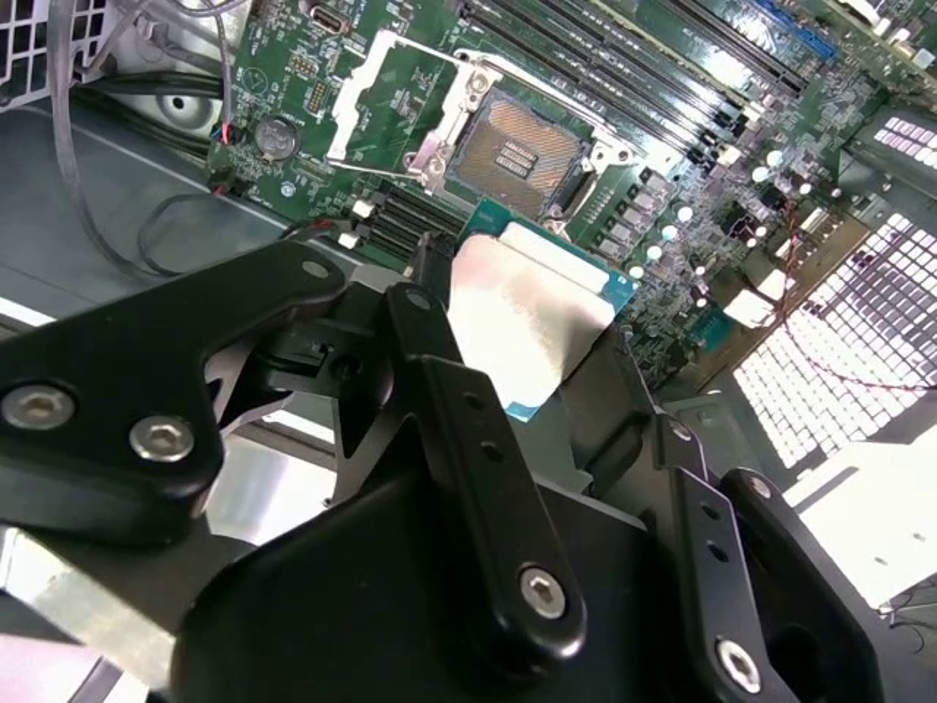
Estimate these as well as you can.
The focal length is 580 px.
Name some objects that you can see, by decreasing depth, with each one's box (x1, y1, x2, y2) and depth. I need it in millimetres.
black cable: [277, 218, 338, 240]; 298 mm
black cable: [86, 72, 223, 100]; 293 mm
green motherboard: [208, 0, 937, 385]; 292 mm
black RAM slot: [468, 12, 691, 152]; 292 mm
black RAM slot: [540, 0, 720, 120]; 278 mm
metal CPU socket bracket: [326, 29, 635, 195]; 272 mm
black RAM slot: [486, 0, 698, 133]; 269 mm
black RAM slot: [662, 0, 807, 95]; 262 mm
black cable: [138, 193, 220, 278]; 251 mm

